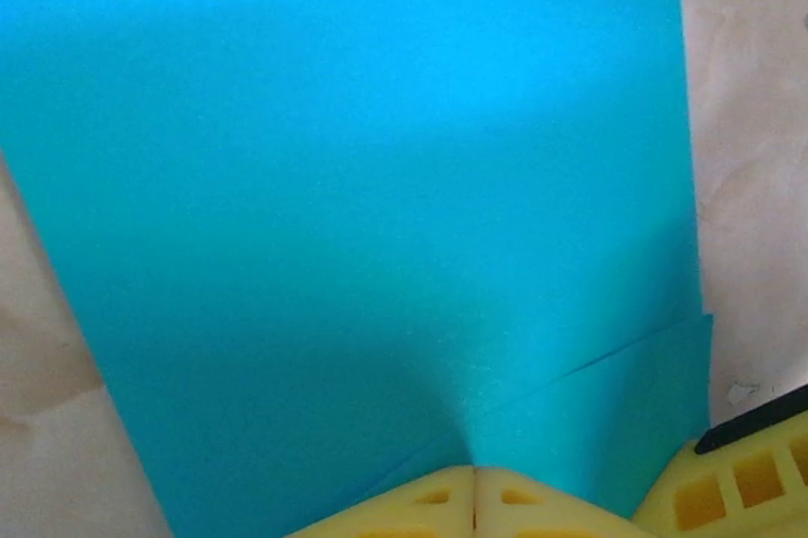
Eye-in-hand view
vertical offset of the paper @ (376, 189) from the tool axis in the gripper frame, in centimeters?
Up by 4.8 cm
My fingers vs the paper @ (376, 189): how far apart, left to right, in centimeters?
Left by 1.4 cm
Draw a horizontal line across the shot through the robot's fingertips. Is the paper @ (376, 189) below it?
No
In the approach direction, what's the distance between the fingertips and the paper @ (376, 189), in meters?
0.009 m
